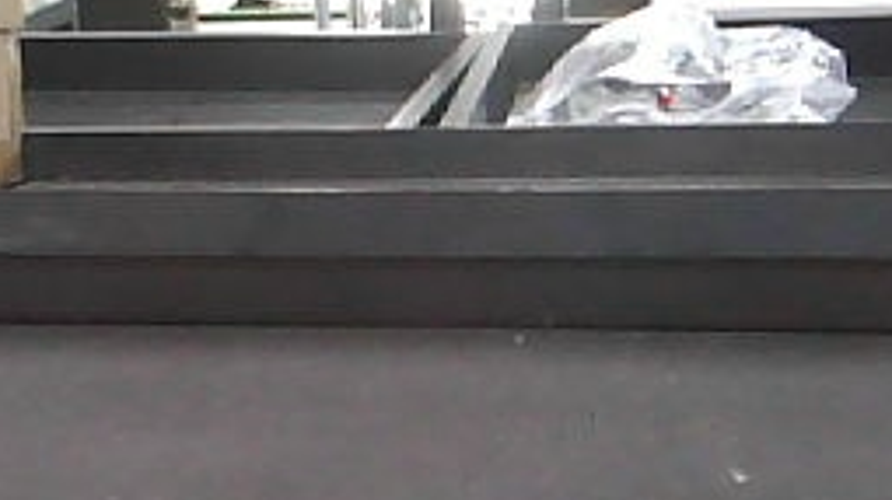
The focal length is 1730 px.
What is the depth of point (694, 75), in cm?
160.8
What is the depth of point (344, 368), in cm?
88.4
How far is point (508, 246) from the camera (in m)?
0.914
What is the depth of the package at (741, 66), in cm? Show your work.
Real size ≈ 27.2 cm
Opposite edges: (557, 66), (844, 66)
Size in the image = 844 − 557 = 287 px
Distance from the camera = focal length × real size / size in the image = 1730 × 27.2 / 287 = 164.0 cm
